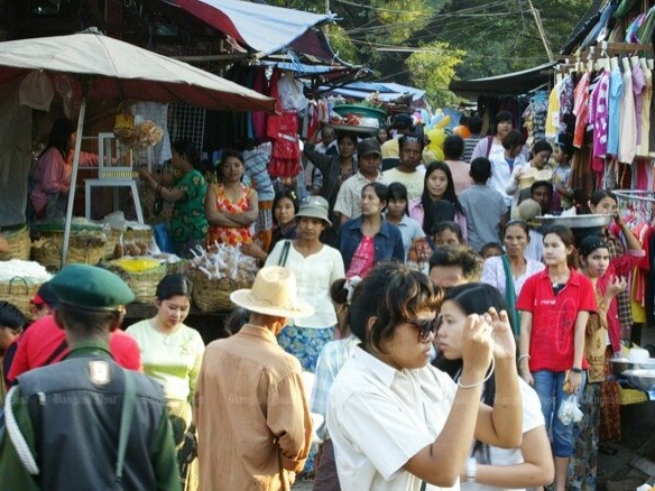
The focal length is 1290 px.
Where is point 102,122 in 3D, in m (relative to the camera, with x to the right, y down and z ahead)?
(-2.19, -1.20, 12.64)

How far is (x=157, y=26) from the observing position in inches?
578

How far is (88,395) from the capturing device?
418 centimetres

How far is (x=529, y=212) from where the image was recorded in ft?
39.5

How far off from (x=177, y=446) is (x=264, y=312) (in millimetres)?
2349

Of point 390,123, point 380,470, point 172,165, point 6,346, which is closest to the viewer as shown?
point 380,470

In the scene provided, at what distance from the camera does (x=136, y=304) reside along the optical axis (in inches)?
394

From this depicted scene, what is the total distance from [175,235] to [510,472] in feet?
26.1

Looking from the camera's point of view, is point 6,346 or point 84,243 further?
point 84,243

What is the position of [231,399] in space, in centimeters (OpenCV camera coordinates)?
(-45, 73, 610)

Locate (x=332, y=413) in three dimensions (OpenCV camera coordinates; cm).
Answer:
(2, 53, 407)

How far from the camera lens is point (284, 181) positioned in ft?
49.5

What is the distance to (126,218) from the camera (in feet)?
40.6

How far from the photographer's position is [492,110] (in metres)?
22.5

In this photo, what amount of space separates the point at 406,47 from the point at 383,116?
889 inches

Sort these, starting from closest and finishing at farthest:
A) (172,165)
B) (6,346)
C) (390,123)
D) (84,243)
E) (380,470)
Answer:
(380,470), (6,346), (84,243), (172,165), (390,123)

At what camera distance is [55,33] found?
13.1 meters

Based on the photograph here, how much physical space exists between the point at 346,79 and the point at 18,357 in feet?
41.0

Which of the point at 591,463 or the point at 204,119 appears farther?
the point at 204,119

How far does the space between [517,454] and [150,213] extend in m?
8.52

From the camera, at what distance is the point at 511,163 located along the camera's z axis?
1467 centimetres

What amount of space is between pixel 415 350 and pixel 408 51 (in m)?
35.6
